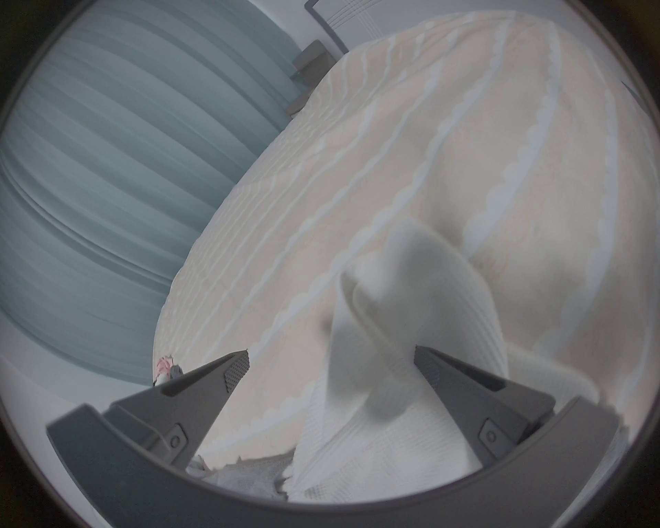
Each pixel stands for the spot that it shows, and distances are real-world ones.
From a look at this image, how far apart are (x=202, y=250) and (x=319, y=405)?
2.306ft

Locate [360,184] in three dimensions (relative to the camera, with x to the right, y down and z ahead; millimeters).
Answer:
(34, -89, 188)

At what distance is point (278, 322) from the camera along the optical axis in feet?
0.590

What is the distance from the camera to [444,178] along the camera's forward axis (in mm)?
118

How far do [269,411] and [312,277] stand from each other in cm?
14.2

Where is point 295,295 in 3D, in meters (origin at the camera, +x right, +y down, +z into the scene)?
(-0.036, 0.032, 0.181)

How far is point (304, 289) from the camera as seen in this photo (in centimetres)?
17.6

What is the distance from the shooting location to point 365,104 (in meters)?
0.241

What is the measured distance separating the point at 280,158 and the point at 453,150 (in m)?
0.455

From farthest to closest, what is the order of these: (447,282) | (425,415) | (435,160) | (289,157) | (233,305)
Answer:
(289,157) → (233,305) → (435,160) → (447,282) → (425,415)

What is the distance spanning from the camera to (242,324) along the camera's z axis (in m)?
0.223

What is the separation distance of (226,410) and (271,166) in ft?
1.849

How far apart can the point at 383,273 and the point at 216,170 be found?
115.4 centimetres

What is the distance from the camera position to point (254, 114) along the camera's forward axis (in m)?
0.805

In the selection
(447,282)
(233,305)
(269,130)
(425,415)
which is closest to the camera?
(425,415)

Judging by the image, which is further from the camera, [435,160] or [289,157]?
[289,157]

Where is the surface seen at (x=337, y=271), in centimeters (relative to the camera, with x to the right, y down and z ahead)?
(0.7, 0.7, 16.0)

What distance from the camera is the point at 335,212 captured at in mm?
195

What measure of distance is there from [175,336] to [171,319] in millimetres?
202

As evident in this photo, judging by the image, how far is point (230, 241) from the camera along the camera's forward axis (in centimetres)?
40.7

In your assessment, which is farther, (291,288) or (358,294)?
(291,288)

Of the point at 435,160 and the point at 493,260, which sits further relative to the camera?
the point at 435,160

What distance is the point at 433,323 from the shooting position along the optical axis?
0.312ft
